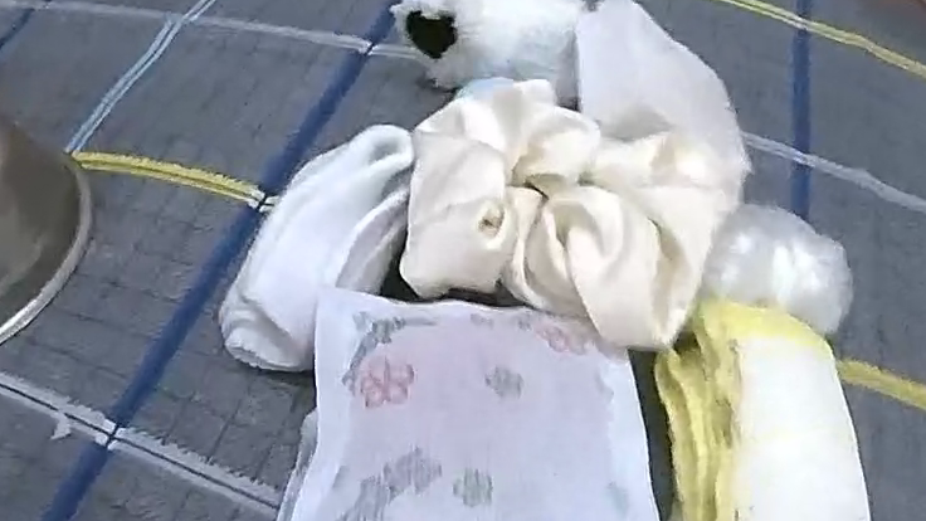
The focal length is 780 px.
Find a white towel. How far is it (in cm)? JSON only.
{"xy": [334, 228], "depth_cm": 23.0}
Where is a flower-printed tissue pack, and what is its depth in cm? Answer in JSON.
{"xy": [473, 500], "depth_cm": 16.3}
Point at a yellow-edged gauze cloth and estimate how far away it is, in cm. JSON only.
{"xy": [766, 461], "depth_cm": 19.2}
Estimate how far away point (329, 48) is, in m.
0.353
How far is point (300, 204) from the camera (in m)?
0.234
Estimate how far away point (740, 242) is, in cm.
21.7
